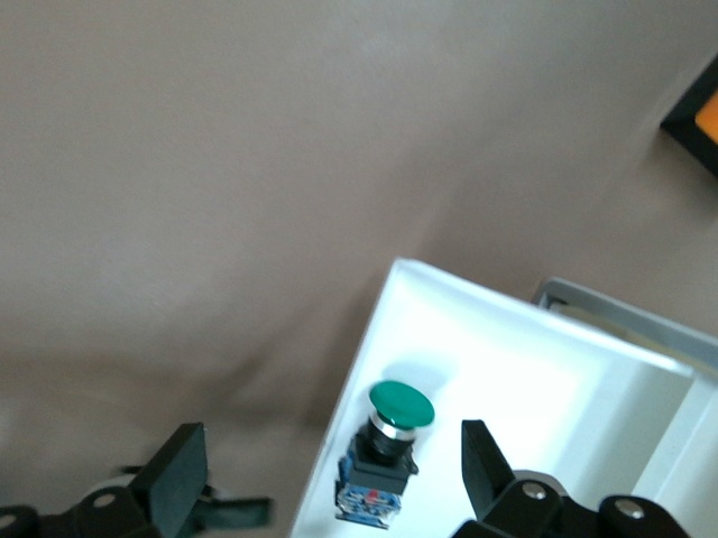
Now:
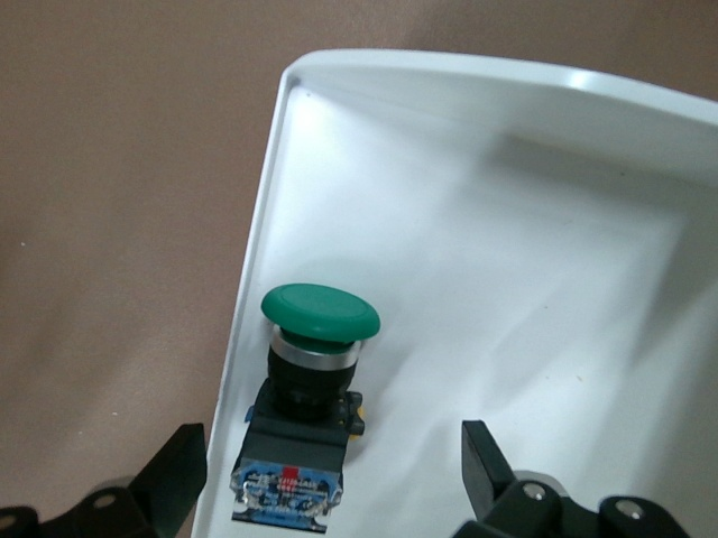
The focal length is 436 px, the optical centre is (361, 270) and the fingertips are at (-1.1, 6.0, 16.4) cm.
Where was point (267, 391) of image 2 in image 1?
[362, 444]
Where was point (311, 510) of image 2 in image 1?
[382, 515]
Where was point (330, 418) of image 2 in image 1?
[398, 463]
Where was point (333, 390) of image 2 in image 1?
[402, 449]
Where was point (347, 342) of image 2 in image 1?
[413, 426]
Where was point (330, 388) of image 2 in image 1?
[400, 448]
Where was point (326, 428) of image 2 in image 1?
[396, 469]
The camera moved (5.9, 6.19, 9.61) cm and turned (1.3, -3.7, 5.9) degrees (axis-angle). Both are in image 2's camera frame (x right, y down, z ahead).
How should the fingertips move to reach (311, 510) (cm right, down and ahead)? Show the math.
Same point in image 1: (382, 515)
Lens distortion: small
Without the rotation = (382, 515) rotated by (-1.3, 3.7, -5.9) degrees = (437, 525)
Parallax in x = 437 - 311 = 126 px
Pixels from centre = 437 - 361 = 76 px
Depth = (focal length * move right - pixels from centre * move ahead) / parallax = (436 * 5.9 - 76 * 9.61) / 126 = (2572.4 - 730.36) / 126 = 1842.04 / 126 = 14.6 cm
Right of the camera = (x - centre x) * depth / focal length = (311 - 361) * 14.6 / 436 = -1.7 cm
Down from the camera = (y - centre y) * depth / focal length = (510 - 270) * 14.6 / 436 = 8.0 cm
From the fingertips = (right, down, depth) - fingertips = (-1.7, 8.0, 14.6) - (-1.1, 6.0, 16.4) = (-0.6, 2.0, -1.8) cm
Between the fingers? no
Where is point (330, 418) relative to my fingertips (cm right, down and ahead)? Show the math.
Same point in image 1: (398, 463)
Lens distortion: small
Without the rotation = (398, 463) rotated by (-1.3, 3.7, -5.9) degrees = (448, 470)
Parallax in x = 448 - 330 = 118 px
Pixels from centre = 448 - 361 = 87 px
Depth = (focal length * move right - pixels from centre * move ahead) / parallax = (436 * 5.9 - 87 * 9.61) / 118 = (2572.4 - 836.07) / 118 = 1736.33 / 118 = 14.7 cm
Right of the camera = (x - centre x) * depth / focal length = (330 - 361) * 14.7 / 436 = -1.0 cm
Down from the camera = (y - centre y) * depth / focal length = (418 - 270) * 14.7 / 436 = 5.0 cm
From the fingertips = (right, down, depth) - fingertips = (-1.0, 5.0, 14.7) - (-1.1, 6.0, 16.4) = (0.1, -1.0, -1.7) cm
Between the fingers? maybe
